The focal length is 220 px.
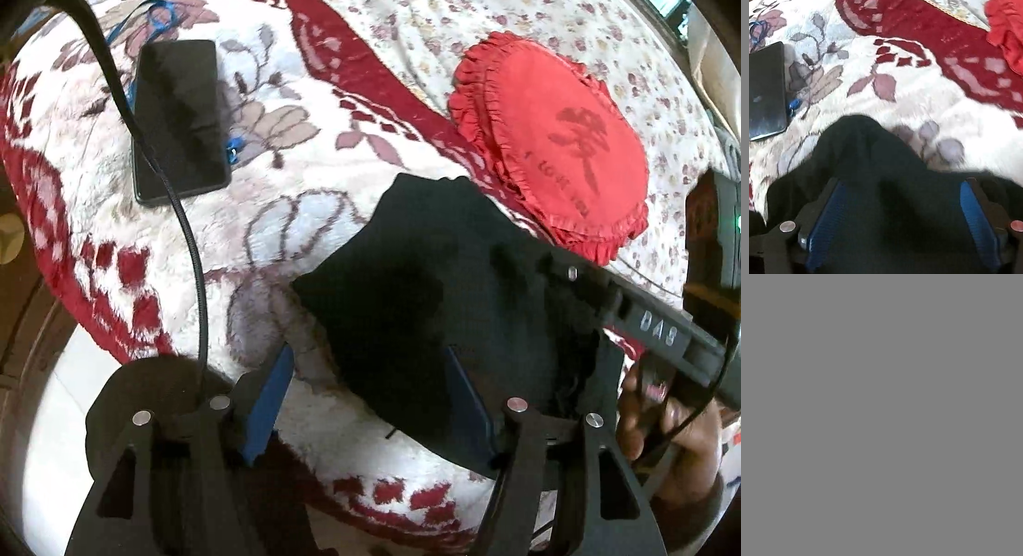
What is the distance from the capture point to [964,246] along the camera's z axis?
0.409 ft

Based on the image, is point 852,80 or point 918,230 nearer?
point 918,230

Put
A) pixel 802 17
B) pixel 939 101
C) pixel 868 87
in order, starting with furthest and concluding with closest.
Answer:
pixel 802 17 → pixel 868 87 → pixel 939 101

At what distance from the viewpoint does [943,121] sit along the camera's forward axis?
20.8 centimetres

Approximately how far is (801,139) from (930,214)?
18.5 centimetres

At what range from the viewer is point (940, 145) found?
7.71 inches

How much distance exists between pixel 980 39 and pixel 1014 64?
0.245 feet

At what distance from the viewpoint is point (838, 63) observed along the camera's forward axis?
331mm

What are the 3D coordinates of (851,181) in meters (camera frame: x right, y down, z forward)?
(-0.025, 0.033, 0.157)

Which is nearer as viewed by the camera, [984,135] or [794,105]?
[984,135]

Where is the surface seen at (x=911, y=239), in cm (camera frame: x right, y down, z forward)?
(1.7, 6.9, 13.5)

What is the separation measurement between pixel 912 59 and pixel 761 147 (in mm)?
252

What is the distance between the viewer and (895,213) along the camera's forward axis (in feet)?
0.467

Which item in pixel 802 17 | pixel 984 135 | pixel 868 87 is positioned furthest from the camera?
pixel 802 17

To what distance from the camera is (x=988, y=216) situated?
0.078 metres

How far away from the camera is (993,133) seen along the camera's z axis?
18.6 cm

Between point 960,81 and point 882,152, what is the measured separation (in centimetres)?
13.2

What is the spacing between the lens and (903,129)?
0.706ft

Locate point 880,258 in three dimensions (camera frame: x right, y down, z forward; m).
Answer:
(-0.005, 0.082, 0.133)

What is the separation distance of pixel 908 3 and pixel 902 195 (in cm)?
34.1

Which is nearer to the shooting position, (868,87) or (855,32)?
(868,87)

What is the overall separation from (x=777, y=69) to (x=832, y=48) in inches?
3.97

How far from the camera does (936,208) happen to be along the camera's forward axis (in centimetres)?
13.7
